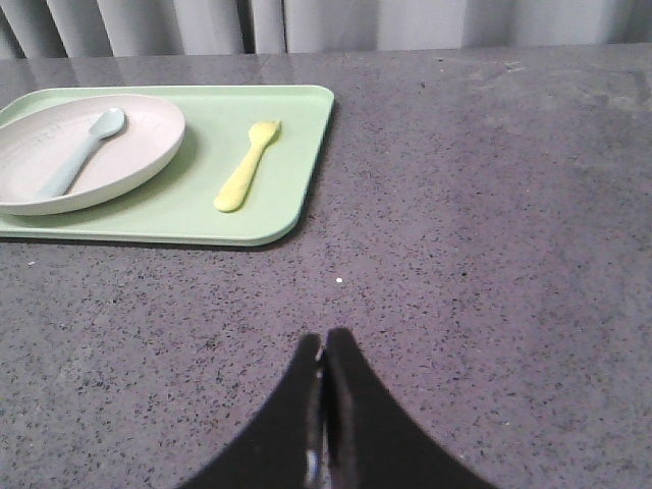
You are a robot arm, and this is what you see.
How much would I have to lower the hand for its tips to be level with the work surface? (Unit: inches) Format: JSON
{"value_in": 5.5}
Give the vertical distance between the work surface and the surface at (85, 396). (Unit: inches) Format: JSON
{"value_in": 0.0}
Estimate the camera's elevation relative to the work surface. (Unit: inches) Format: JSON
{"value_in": 9.4}
